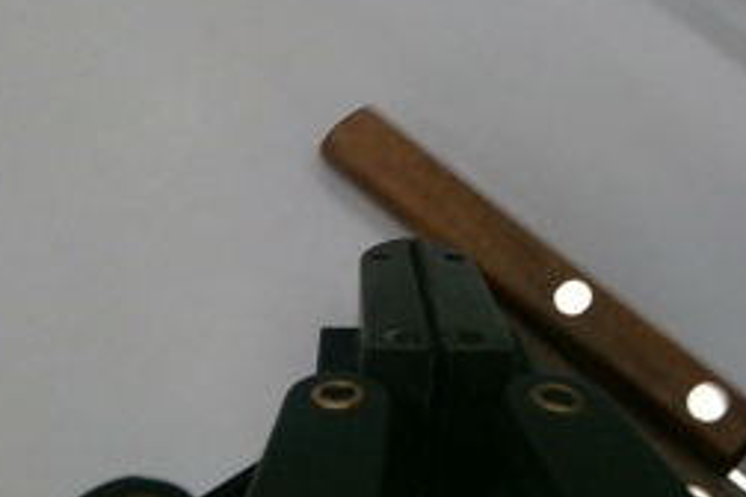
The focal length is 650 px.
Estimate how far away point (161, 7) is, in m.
0.173
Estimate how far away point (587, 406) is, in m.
0.067
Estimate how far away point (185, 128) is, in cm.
15.4
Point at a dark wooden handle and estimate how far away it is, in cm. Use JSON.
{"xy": [611, 341], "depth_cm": 9.3}
